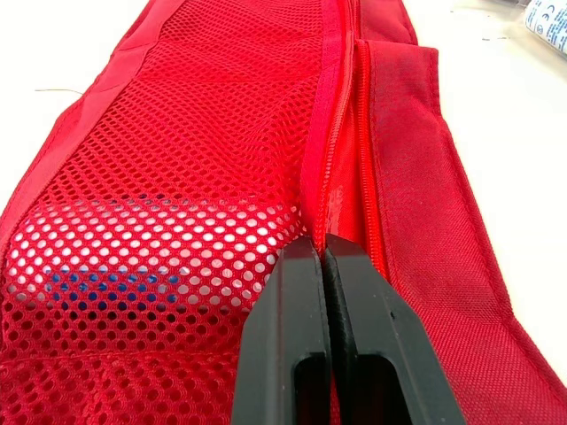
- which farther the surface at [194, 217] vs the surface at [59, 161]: the surface at [59, 161]
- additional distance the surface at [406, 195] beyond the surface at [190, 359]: 32 mm
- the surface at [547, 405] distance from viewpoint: 82 mm
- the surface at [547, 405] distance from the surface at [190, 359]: 87 mm
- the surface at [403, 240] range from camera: 112 mm
